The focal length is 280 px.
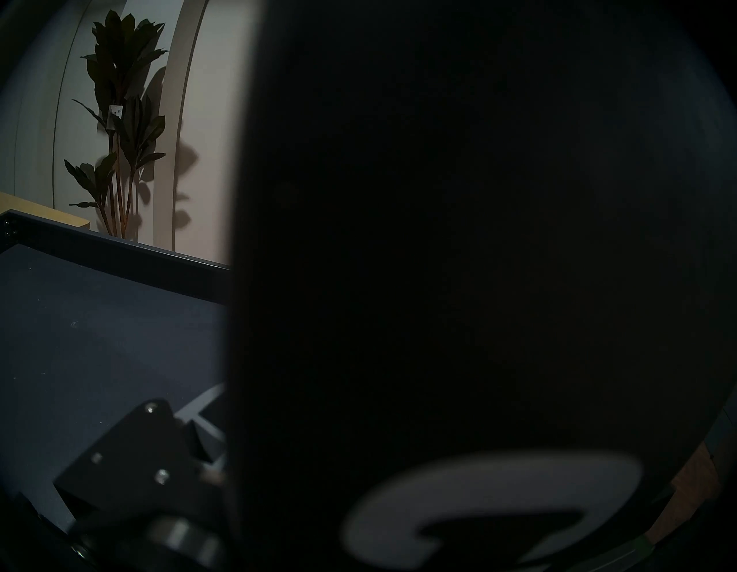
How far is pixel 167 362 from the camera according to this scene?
0.860ft

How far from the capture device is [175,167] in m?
1.56

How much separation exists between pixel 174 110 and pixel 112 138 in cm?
37.2

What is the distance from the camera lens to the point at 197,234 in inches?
68.33

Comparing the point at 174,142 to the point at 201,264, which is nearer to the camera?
the point at 201,264

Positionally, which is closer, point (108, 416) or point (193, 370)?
point (108, 416)

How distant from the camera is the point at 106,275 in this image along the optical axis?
0.34 m

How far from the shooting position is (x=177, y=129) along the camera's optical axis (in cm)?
144.0

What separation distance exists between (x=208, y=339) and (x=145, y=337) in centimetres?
6.8

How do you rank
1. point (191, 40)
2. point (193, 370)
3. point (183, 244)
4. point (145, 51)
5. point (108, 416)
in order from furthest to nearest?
point (183, 244) → point (191, 40) → point (145, 51) → point (193, 370) → point (108, 416)

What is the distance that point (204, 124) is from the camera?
4.742 ft

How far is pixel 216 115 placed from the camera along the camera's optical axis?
1422mm

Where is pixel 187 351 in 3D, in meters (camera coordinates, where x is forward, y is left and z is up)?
(0.282, 0.189, -0.069)

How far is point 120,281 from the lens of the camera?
1.118 ft

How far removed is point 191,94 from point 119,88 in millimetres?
414

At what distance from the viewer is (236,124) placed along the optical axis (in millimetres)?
1441

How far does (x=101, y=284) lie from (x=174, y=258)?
119 millimetres

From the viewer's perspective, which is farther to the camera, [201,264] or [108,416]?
[201,264]

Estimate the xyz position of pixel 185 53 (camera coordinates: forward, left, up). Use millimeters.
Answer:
(1221, 974, 1272)

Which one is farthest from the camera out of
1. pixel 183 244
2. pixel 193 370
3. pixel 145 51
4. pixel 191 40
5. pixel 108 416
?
pixel 183 244

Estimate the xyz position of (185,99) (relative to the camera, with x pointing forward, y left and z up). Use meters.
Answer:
(1.387, 1.029, 1.076)

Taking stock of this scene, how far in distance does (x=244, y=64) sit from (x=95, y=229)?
158.9 cm

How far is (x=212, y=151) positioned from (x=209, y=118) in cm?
18.3
